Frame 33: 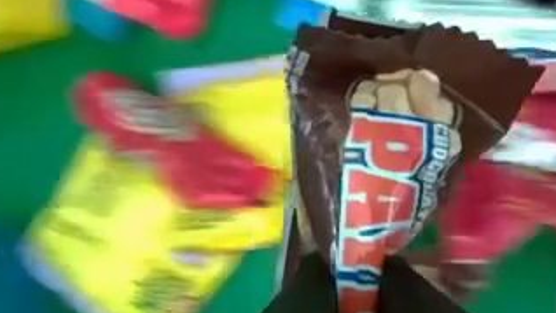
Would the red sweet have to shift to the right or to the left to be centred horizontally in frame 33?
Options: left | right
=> right
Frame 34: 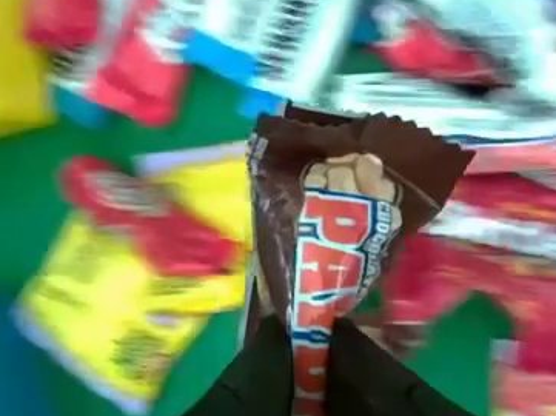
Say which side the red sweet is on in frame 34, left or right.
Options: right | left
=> left
